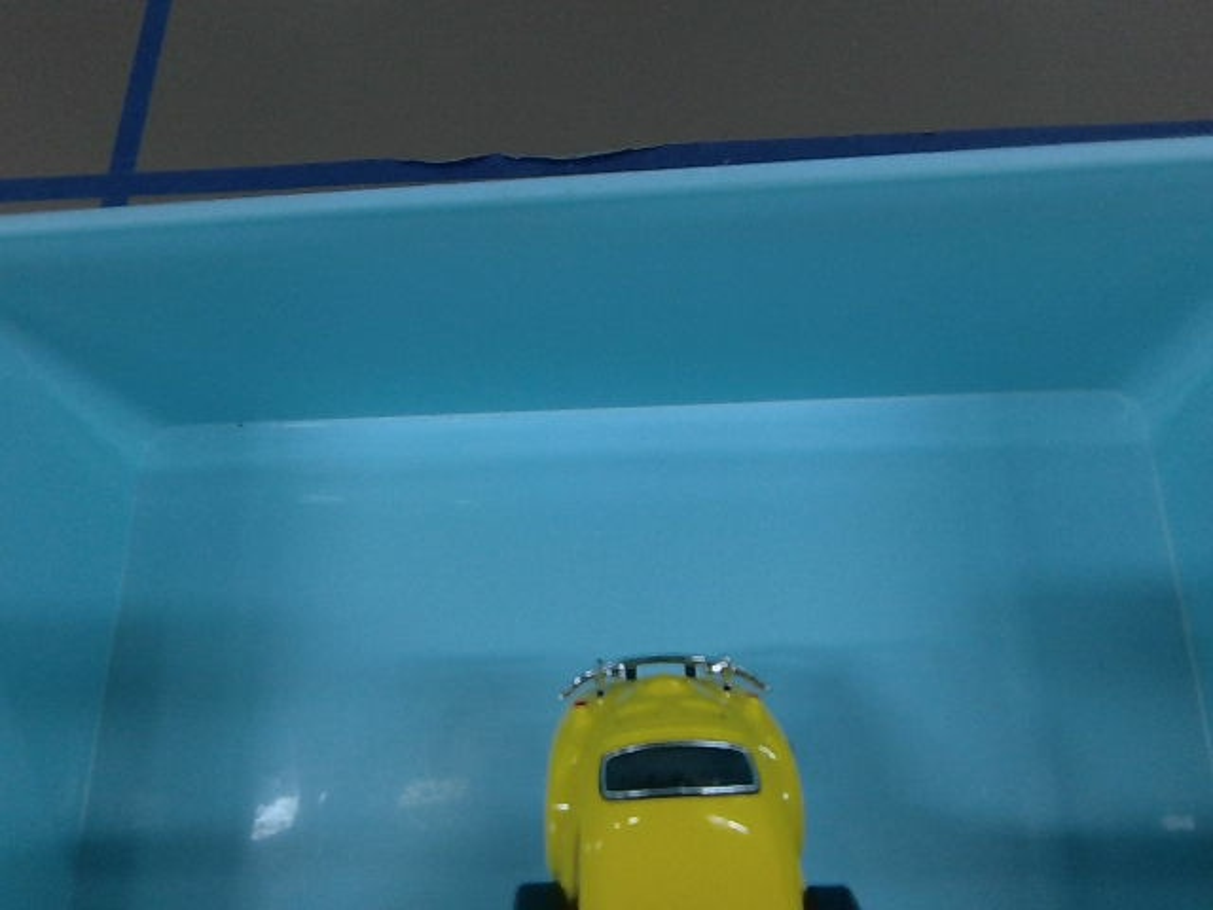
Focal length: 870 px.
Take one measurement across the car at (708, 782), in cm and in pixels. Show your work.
Physical size ≈ 4.4 cm
Edge pixels: (548, 782), (798, 782)
Size in pixels = 798 − 548 = 250 px
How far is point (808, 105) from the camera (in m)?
0.299
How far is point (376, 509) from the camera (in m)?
0.266
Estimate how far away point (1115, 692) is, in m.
0.231
